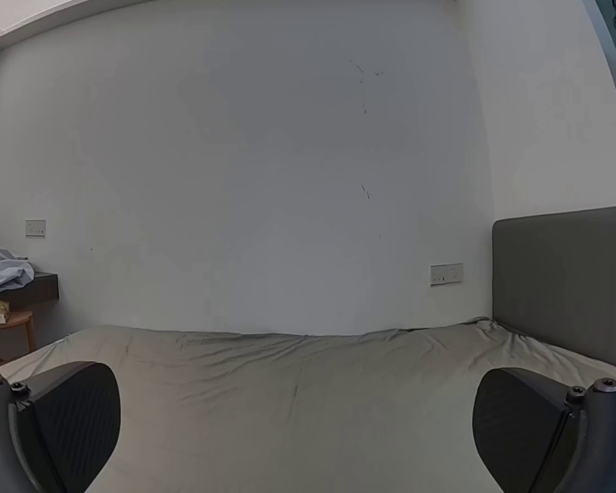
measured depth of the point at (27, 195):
1.32 m
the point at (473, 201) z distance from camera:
1.39 m
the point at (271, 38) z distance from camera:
1.35 m
